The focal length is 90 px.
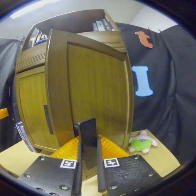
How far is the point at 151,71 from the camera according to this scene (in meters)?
0.662

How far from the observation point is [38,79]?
0.305 m

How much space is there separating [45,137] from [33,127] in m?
0.087

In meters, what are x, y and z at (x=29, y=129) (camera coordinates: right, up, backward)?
(-0.370, -0.193, -0.334)

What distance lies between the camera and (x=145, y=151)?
380 mm

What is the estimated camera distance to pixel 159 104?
27.42 inches

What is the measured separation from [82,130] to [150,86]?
29.94 inches

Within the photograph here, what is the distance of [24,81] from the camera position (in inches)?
11.87

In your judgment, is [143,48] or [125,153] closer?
[125,153]

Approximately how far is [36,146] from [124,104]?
0.565 meters

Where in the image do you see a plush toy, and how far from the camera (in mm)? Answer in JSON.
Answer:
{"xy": [141, 141], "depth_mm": 441}

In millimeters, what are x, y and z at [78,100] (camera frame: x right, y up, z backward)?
(-36, -6, -164)

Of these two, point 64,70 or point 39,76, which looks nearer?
point 64,70

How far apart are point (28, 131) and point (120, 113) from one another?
1.597 feet

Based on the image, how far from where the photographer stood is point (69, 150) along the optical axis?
0.294 feet

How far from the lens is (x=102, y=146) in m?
0.105

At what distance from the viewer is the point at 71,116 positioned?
150mm

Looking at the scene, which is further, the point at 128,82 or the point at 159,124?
the point at 159,124

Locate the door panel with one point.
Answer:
(96,87)
